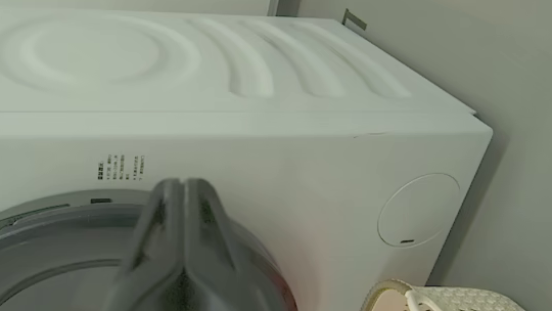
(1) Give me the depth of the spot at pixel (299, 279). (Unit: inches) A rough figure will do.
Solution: roughly 23 inches
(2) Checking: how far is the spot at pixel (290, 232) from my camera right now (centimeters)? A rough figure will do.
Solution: roughly 53 centimeters
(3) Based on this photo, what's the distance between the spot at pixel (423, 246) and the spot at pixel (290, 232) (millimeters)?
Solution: roughly 164 millimeters
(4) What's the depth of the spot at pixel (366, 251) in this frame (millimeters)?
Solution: roughly 577 millimeters
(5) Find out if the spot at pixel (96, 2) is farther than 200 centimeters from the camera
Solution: nope
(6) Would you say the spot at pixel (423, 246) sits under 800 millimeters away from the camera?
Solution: yep
